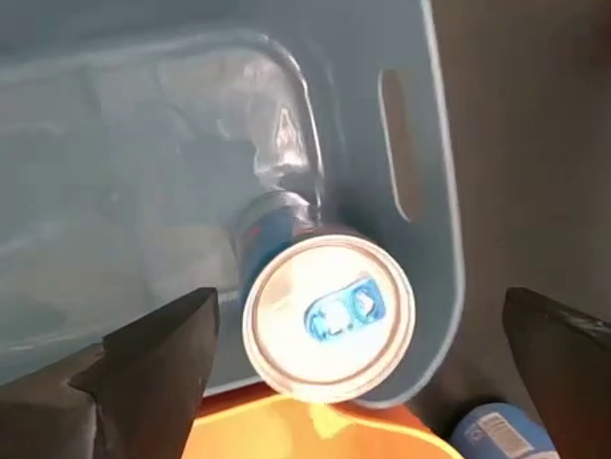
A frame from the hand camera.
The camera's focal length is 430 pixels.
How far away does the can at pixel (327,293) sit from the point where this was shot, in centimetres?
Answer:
13.1 cm
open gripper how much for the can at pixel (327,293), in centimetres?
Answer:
5.3 cm
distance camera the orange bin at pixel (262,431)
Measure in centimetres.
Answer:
27.4 cm
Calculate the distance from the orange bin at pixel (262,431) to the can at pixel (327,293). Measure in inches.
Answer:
7.2 in
